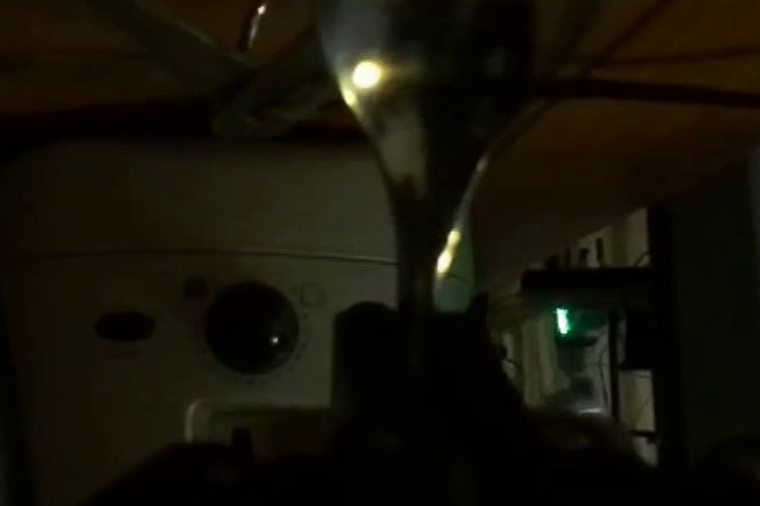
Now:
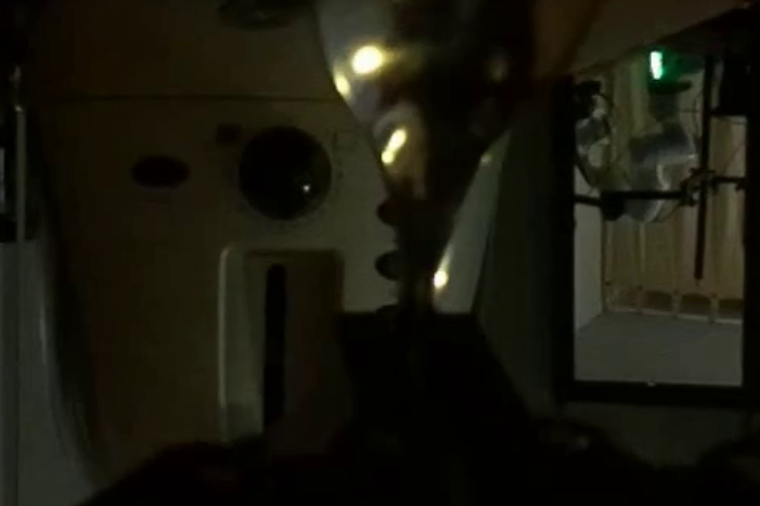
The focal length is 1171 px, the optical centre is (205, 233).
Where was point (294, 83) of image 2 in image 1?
[263, 238]
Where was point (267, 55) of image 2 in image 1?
[237, 208]
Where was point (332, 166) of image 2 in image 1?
[300, 321]
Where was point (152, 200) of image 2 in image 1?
[116, 357]
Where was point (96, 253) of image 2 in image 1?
[55, 415]
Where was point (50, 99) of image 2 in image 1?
[11, 259]
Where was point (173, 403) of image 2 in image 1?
out of view
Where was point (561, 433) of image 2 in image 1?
on the gripper
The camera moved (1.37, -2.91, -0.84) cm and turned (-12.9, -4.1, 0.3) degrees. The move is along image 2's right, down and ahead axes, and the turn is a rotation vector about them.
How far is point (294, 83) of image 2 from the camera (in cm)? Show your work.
In image 1: (263, 238)
Lens distortion: small
With the camera's turn undone = (263, 238) rotated by (12.9, 4.1, -0.3) degrees = (350, -31)
Shift in y = -31 − 83 = -114 px
Pixels from centre = -31 − 233 = -264 px
Depth = (focal length × move down − pixels from centre × move ahead) ÷ shift = (1171 × (-2.91) − (-264) × (-0.84)) ÷ (-114) = (-3407.61 − 221.76) ÷ (-114) = -3629.37 ÷ (-114) = 31.8 cm
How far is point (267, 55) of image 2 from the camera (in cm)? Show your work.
In image 1: (237, 208)
Lens distortion: small
With the camera's turn undone = (237, 208) rotated by (12.9, 4.1, -0.3) degrees = (323, -63)
Shift in y = -63 − 55 = -118 px
Pixels from centre = -63 − 233 = -296 px
Depth = (focal length × move down − pixels from centre × move ahead) ÷ shift = (1171 × (-2.91) − (-296) × (-0.84)) ÷ (-118) = (-3407.61 − 248.64) ÷ (-118) = -3656.25 ÷ (-118) = 31.0 cm
